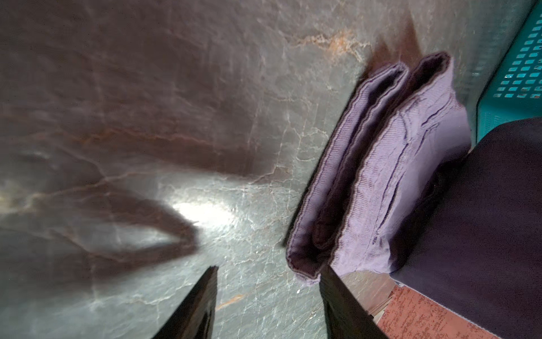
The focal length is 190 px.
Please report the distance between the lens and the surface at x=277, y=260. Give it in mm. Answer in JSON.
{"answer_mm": 150}
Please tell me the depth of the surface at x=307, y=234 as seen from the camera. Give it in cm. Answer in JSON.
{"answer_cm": 14.7}
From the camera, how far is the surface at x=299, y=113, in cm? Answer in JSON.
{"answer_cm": 10.8}
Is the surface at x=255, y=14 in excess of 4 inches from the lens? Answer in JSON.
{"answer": false}
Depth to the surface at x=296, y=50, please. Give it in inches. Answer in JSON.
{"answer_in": 3.6}
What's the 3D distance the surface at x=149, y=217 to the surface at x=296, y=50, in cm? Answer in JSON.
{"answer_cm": 9.8}
